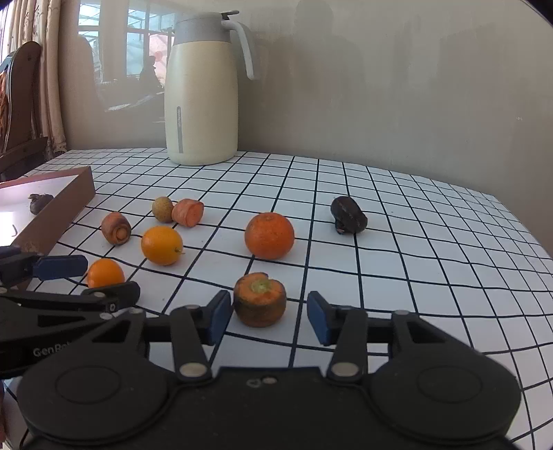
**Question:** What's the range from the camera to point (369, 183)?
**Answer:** ~0.390 m.

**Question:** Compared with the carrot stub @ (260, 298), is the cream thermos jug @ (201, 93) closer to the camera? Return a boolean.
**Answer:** False

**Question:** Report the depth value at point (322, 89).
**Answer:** ~0.425 m.

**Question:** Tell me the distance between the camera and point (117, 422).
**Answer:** ~0.034 m.

